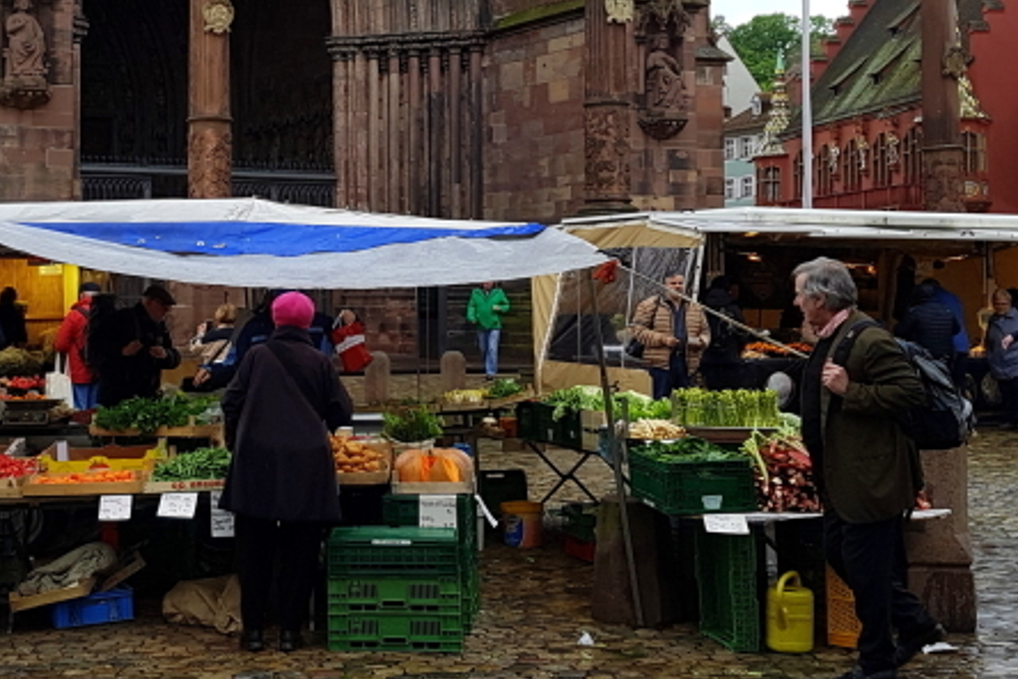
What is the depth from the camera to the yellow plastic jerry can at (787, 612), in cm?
771.5
